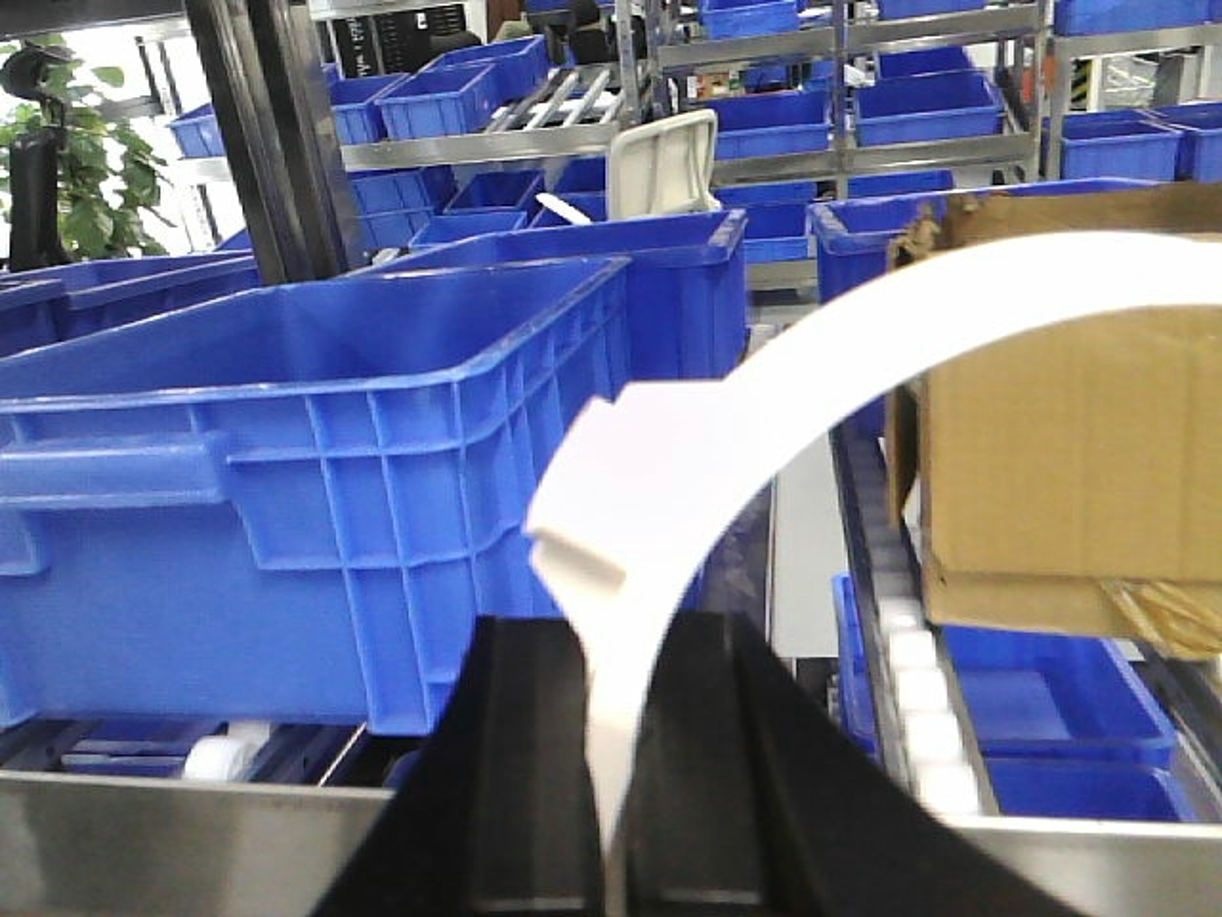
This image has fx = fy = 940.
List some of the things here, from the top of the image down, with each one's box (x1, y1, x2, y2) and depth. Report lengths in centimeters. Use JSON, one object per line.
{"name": "cardboard box", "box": [888, 185, 1222, 636], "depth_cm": 43.9}
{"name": "blue plastic bin", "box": [374, 210, 748, 378], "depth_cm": 78.1}
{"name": "blue plastic bin", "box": [23, 252, 262, 340], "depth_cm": 89.5}
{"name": "blue plastic bin", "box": [0, 258, 626, 734], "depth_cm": 39.8}
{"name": "blue plastic bin", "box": [985, 758, 1195, 821], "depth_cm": 87.8}

